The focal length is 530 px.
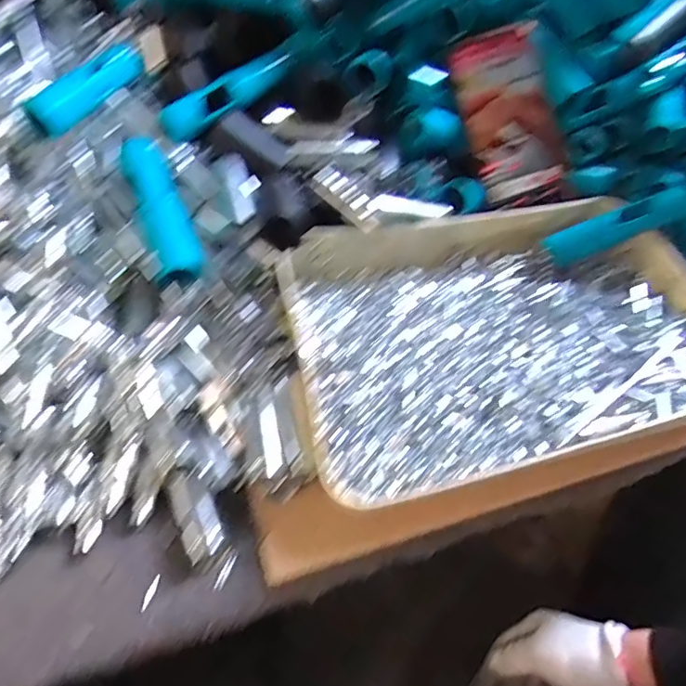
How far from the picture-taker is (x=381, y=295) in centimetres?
44.2

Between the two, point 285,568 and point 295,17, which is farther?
point 295,17

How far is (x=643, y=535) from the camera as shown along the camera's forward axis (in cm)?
65.3

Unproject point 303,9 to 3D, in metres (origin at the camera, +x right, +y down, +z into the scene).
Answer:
(-0.033, -0.281, 0.442)

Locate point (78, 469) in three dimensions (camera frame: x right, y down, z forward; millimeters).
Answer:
(-174, 83, 360)

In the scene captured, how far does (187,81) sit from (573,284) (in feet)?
1.229

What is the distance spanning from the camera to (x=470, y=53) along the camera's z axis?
0.449 metres

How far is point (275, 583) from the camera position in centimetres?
33.7

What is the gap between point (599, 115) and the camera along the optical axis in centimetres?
47.5

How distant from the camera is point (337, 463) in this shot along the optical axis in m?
0.336

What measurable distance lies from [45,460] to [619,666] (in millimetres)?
458

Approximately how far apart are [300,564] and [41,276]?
273 millimetres

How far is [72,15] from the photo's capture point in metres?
0.505

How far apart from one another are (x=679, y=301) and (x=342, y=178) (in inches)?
11.68

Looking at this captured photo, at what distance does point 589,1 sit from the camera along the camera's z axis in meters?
0.460

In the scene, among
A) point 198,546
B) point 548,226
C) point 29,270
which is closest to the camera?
point 198,546

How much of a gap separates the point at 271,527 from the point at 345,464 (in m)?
0.070

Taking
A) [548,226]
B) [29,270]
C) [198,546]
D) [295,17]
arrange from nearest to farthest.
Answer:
1. [198,546]
2. [29,270]
3. [295,17]
4. [548,226]

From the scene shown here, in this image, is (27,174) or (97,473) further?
(27,174)

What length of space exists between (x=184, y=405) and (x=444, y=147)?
30.8 centimetres

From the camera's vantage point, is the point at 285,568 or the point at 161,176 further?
the point at 161,176

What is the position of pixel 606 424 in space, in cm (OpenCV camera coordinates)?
(18.0, 5.5, 35.9)

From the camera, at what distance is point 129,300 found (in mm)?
410
